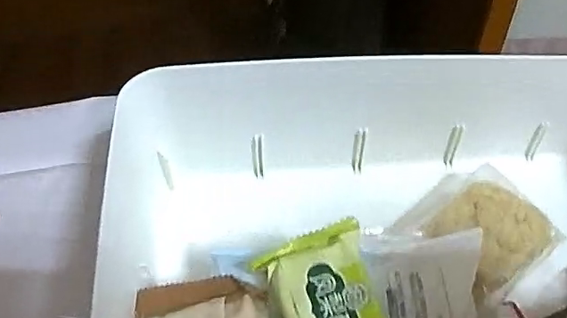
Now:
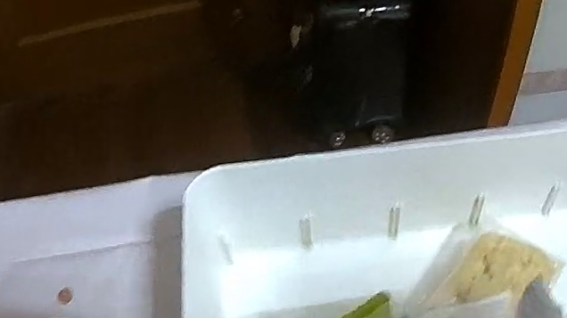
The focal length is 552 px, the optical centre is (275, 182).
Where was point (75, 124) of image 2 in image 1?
[41, 72]
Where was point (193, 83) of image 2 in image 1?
[165, 36]
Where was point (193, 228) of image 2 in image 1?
[124, 136]
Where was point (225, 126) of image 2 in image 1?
hidden
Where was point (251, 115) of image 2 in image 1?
hidden
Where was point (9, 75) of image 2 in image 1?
out of view
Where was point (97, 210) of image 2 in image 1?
[34, 130]
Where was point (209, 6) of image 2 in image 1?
out of view
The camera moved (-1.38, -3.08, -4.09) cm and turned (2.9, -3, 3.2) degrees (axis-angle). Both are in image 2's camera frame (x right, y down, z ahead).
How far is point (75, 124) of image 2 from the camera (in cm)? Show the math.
Same point in image 1: (41, 72)
Lens distortion: too large to triangulate
Depth by eye ≈ 144.7 cm
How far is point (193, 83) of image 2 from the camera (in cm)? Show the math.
Same point in image 1: (165, 36)
Lens distortion: too large to triangulate
Depth by eye ≈ 150.5 cm
